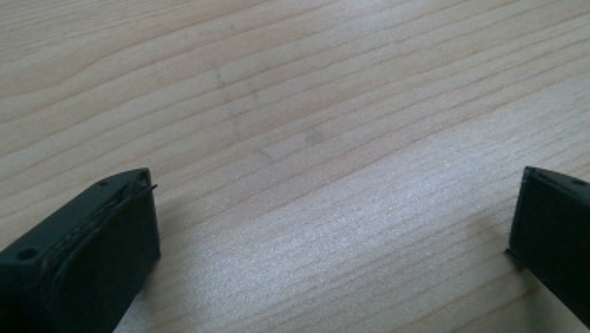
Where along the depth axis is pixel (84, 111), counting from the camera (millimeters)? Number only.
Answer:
116
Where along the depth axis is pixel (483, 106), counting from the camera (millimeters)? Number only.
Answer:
116
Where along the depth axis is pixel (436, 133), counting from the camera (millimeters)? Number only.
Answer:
112
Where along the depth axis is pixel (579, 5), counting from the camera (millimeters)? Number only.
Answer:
134
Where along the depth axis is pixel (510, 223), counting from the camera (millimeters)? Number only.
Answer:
100
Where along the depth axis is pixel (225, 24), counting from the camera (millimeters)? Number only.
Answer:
131
